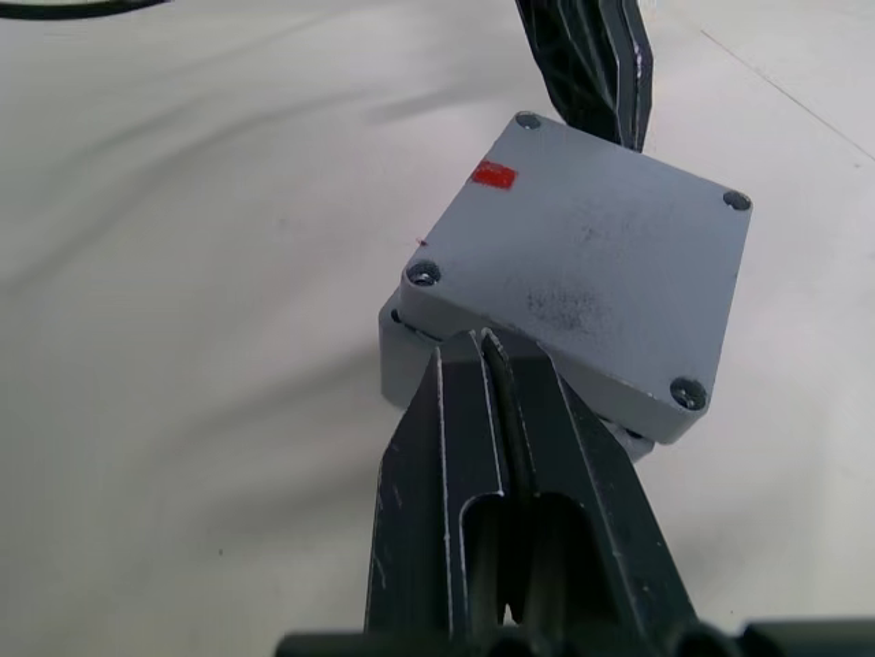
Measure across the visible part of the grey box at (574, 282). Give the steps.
Real span ≈ 6.5 cm
Endpoints: (418, 249), (727, 316)
Apparent span = sqrt((727 - 418)^2 + (316 - 249)^2) = 316 px
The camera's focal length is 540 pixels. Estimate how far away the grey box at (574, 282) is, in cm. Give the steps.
Depth = focal length * real span / apparent span = 540 * 6.5 / 316 = 11.1 cm
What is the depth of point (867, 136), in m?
0.27
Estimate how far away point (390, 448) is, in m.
0.07
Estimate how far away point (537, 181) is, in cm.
13.0
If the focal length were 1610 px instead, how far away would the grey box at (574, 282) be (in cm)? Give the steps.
Depth = focal length * real span / apparent span = 1610 * 6.5 / 316 = 33.1 cm
